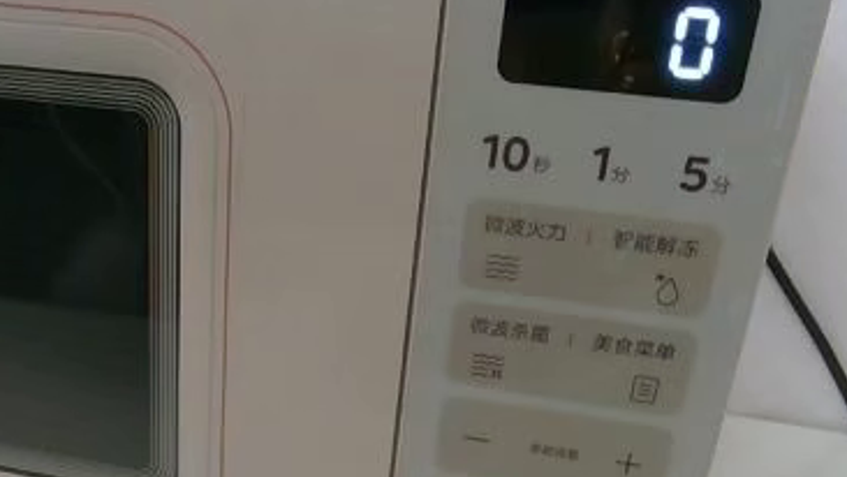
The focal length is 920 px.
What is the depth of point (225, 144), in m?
0.229
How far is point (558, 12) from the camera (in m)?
0.199
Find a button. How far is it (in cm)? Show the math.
Position in the image: (630, 262)
Opposite edges: (463, 241), (714, 273)
Apparent size = √((714 − 463)² + (273 − 241)²) = 253 px
Physical size ≈ 5.9 cm
Depth = focal length × physical size / apparent size = 920 × 5.9 / 253 = 21.5 cm
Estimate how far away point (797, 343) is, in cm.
50.5
